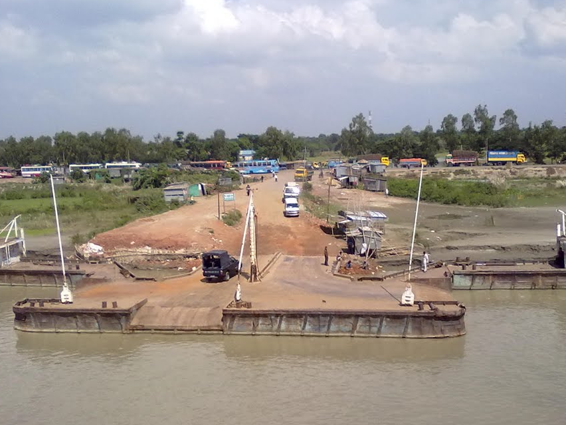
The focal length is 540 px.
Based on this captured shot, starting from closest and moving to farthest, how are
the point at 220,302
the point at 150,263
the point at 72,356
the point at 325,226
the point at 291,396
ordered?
the point at 291,396
the point at 72,356
the point at 220,302
the point at 150,263
the point at 325,226

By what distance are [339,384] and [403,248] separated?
834 inches

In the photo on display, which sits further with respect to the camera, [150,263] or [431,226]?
[431,226]

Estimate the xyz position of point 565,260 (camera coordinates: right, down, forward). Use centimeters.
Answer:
(1554, 265, 3038)

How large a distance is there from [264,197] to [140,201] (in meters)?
13.7

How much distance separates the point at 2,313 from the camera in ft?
89.1

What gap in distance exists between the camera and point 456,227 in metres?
50.2

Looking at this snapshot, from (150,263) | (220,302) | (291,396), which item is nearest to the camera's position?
(291,396)

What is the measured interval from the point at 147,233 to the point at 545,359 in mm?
28063

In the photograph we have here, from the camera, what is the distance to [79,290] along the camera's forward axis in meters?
28.2

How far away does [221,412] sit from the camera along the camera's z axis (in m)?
16.6

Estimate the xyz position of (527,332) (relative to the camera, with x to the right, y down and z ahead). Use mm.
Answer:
(10216, 5013, 22997)

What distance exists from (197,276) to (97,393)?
12010 mm

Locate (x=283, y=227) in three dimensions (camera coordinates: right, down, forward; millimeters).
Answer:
(17, 1261, 44512)

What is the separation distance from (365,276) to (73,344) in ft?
48.6

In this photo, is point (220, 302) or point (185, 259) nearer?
point (220, 302)

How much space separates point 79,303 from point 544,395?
759 inches

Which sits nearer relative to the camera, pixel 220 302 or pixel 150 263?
pixel 220 302

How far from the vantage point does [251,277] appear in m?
28.0

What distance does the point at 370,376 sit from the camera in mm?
18903

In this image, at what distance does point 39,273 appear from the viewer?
32.4 m

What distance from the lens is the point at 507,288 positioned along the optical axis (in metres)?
29.6

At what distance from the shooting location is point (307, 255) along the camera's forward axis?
37.7 m
